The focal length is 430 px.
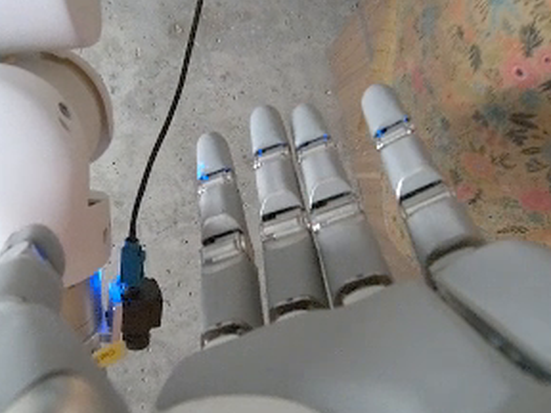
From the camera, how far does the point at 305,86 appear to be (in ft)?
2.630

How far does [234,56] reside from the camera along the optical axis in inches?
31.08

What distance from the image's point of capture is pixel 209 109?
0.791m

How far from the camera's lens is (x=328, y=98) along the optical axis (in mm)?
806

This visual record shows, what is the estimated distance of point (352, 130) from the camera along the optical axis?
29.31 inches

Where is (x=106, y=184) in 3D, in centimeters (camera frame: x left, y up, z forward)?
(32.7, 3.8, 78.6)

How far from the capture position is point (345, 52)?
2.217ft

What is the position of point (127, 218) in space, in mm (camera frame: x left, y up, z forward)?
(288, -22, 793)

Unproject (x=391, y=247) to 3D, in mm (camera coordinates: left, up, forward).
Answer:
(-178, -60, 694)

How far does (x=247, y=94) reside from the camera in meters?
0.795

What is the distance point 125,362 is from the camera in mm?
809

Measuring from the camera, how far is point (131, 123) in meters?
0.783
